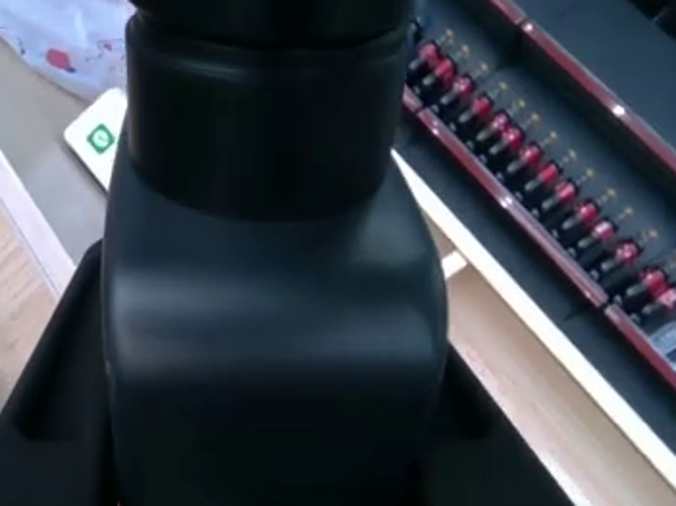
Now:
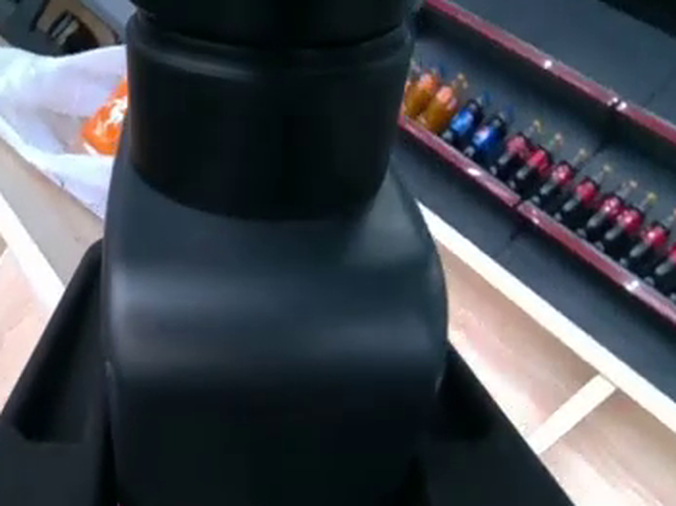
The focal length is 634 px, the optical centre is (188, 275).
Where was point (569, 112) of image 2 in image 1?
[480, 26]
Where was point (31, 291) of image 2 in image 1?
out of view
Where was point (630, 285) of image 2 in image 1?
[502, 199]
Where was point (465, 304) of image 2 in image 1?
hidden
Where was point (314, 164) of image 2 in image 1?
on the gripper
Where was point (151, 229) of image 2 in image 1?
on the gripper
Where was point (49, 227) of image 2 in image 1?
out of view
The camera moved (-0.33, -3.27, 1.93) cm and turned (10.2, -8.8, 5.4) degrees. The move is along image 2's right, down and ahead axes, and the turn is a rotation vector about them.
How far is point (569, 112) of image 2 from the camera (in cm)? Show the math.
In image 1: (480, 26)
Lens distortion: small
Without the rotation = (480, 26) rotated by (-10.2, 8.8, -5.4) degrees = (565, 103)
Shift in y = 103 - 112 = -9 px, too small to triangulate
Depth ≈ 192.9 cm
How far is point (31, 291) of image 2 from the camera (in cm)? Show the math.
In image 1: out of view, so can't triangulate
Depth ≈ 41.0 cm
